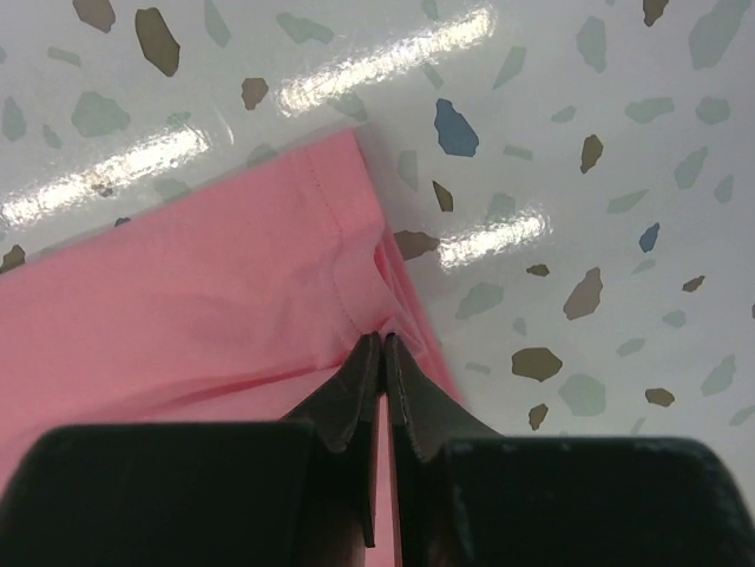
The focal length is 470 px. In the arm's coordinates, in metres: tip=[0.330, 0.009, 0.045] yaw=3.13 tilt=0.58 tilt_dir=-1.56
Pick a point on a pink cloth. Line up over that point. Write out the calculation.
Pink cloth: at (218, 306)
Where the gripper would land: (384, 317)
Gap right in the picture ≈ -0.064 m
Gap up in the picture ≈ 0.002 m
Picture right, in the arm's axes = (cos(yaw), sin(yaw)) = (cos(3.13), sin(3.13)) = (-1.000, 0.012)
Picture up, in the arm's axes = (-sin(yaw), cos(yaw)) = (-0.012, -1.000)
Move = gap right × picture right + gap up × picture up = -0.064 × (-1.000, 0.012) + 0.002 × (-0.012, -1.000) = (0.064, -0.003) m
New position = tip + move = (0.330, 0.009) + (0.064, -0.003) = (0.394, 0.006) m
Length of the move = √(0.064² + (-0.003)²) = 0.064 m
Lined up already (within 0.02 m)? 0.064 ≥ 0.02, so no
